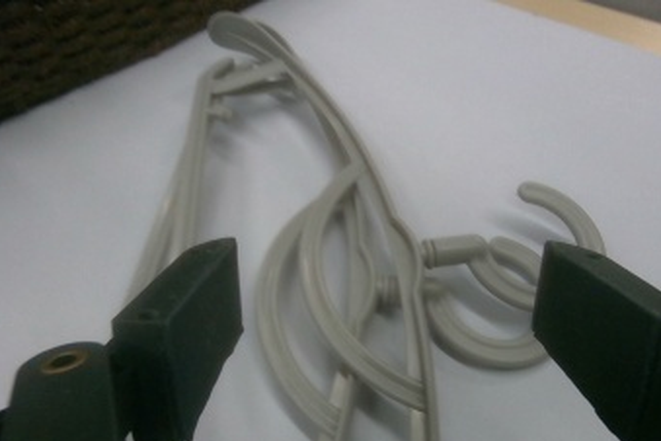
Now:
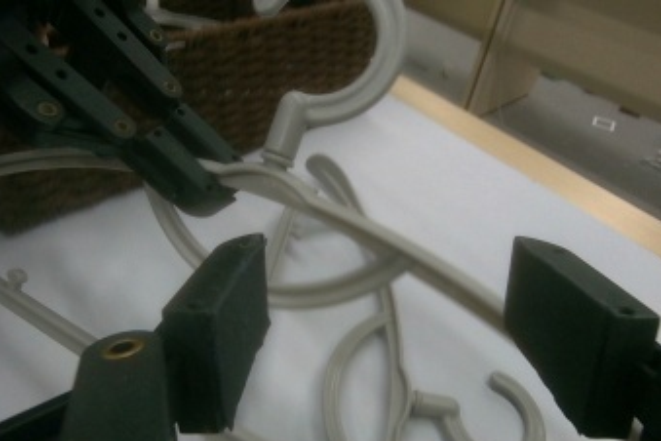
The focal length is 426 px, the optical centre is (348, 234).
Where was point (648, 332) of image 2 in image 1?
on the gripper
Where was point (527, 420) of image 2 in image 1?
hidden
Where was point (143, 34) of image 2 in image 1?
moved
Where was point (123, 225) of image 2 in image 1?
[21, 144]
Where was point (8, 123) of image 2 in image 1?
moved
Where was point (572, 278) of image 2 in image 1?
on the gripper
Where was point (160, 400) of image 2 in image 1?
on the gripper
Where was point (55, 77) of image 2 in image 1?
out of view
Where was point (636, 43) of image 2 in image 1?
out of view
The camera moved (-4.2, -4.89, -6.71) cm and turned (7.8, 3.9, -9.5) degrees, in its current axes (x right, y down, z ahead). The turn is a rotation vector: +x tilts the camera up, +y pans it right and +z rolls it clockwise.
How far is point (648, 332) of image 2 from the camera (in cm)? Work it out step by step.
In image 1: it moves with the camera, so can't triangulate
Depth ≈ 6.9 cm
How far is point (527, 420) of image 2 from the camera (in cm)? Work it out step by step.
In image 1: hidden, so can't triangulate
Depth ≈ 25.4 cm
